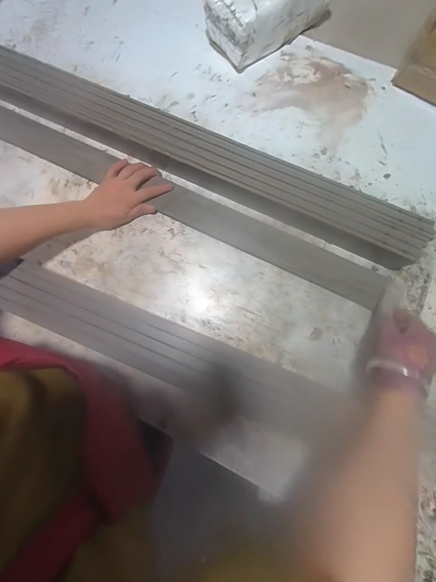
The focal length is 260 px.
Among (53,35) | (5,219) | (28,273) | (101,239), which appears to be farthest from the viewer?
(53,35)

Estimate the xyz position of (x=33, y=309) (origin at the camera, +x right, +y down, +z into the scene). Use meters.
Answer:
(-0.279, 0.024, 0.376)

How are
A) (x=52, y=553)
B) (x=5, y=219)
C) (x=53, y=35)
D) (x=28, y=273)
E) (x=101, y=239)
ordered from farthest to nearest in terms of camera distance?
(x=53, y=35) > (x=101, y=239) > (x=28, y=273) > (x=5, y=219) > (x=52, y=553)

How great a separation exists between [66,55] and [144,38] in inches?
7.28

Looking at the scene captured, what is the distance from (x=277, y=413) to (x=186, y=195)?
39.6cm

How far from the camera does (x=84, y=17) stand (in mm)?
509

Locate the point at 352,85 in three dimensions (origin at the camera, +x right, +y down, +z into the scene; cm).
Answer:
(28.5, -43.9, 50.4)

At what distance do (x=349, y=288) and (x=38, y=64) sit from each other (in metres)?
0.72

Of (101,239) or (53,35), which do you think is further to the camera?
(53,35)

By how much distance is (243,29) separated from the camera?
40.8 centimetres

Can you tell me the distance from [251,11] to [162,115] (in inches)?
9.47

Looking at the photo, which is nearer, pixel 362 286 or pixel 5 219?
pixel 5 219

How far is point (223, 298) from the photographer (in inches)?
17.82

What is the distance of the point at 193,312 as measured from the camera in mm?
449

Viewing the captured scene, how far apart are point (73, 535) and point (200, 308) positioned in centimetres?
30.6

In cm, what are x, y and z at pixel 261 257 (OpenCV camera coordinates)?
(7.8, -6.7, 46.4)

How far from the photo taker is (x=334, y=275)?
18.11 inches

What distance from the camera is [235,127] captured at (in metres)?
0.49

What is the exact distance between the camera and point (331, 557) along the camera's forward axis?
0.26 m

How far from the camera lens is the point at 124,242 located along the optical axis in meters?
0.46

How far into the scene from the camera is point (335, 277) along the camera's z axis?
460 mm

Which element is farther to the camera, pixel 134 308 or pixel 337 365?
pixel 337 365

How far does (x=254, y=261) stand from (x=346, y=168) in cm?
26.8
